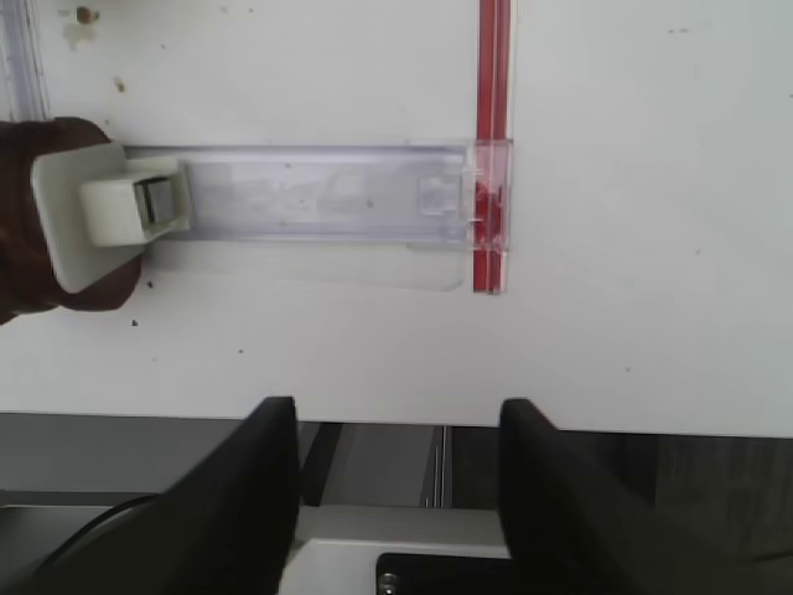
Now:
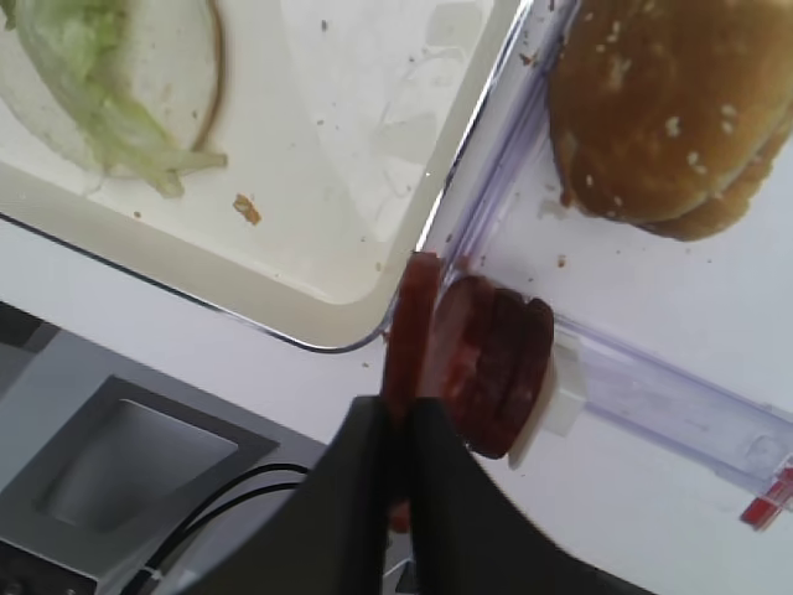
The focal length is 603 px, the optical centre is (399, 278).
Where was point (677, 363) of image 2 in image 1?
[295, 142]
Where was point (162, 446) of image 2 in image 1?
[51, 537]
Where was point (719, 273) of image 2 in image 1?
[268, 20]
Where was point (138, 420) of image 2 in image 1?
[22, 520]
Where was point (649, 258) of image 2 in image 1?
[196, 38]
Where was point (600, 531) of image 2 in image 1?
[350, 375]
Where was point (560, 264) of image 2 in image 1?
[121, 88]
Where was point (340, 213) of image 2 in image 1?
out of view
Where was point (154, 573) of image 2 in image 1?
out of view
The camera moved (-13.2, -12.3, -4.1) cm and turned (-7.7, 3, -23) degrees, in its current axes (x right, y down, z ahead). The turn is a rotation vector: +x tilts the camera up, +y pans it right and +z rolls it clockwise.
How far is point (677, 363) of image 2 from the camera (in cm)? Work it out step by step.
Match in image 1: (295, 142)
Lens distortion: small
Corrected for the turn = (295, 142) rotated by (7.7, -3, 23) degrees = (339, 16)
Disparity in y = 16 - 363 = -347 px
Pixels from centre = 16 - 278 = -262 px
Depth = (focal length * move down - pixels from centre * move ahead) / disparity = (603 * (-12.3) - (-262) * (-4.1)) / (-347) = (-7416.9 - 1074.2) / (-347) = -8491.1 / (-347) = 24.5 cm
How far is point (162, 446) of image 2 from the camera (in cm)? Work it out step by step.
Match in image 1: (51, 537)
Lens distortion: small
Corrected for the turn = (51, 537) rotated by (7.7, -3, 23) degrees = (-39, 295)
Disparity in x = -39 - 162 = -201 px
Pixels from centre = -39 - 399 = -438 px
Depth = (focal length * move right - pixels from centre * move ahead) / disparity = (603 * (-13.2) - (-438) * (-4.1)) / (-201) = (-7959.6 - 1795.8) / (-201) = -9755.4 / (-201) = 48.5 cm
